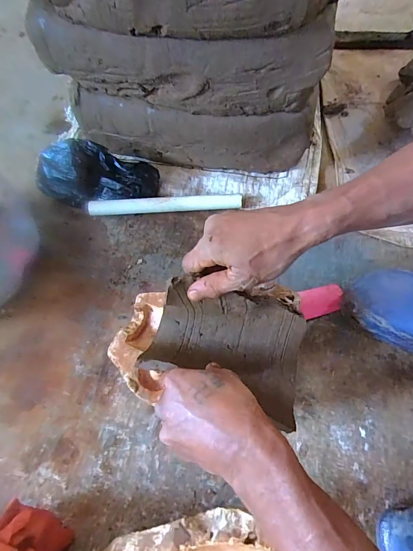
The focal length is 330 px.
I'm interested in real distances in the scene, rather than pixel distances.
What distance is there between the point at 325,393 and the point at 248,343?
0.450 ft

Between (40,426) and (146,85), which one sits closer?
(40,426)

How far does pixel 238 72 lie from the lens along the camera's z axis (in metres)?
0.432

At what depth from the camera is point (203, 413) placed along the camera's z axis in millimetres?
280

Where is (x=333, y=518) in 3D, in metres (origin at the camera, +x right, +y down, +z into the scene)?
(0.088, 0.169, 0.227)

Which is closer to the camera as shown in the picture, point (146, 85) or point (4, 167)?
point (146, 85)

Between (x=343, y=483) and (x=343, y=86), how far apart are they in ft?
2.464

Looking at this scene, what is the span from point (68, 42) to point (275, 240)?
0.417 meters

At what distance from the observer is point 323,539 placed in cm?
21.7

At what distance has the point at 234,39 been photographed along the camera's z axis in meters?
0.395

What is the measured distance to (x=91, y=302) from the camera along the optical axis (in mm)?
522

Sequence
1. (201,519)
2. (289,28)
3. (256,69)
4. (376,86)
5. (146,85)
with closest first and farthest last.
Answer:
1. (201,519)
2. (289,28)
3. (256,69)
4. (146,85)
5. (376,86)

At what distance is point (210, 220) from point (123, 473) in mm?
340

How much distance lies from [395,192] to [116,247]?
42.3 cm

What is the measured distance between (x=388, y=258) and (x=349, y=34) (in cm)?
59.4

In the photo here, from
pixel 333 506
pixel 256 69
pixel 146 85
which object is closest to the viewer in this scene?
pixel 333 506

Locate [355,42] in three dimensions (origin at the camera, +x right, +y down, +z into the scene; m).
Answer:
(0.352, -0.549, 0.771)

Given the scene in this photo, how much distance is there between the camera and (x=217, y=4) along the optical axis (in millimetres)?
355

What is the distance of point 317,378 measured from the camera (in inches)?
18.14

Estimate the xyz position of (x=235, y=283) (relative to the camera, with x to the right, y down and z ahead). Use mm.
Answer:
(29, 8, 320)

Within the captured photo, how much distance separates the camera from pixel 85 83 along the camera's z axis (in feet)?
1.729

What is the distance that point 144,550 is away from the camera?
1.078ft
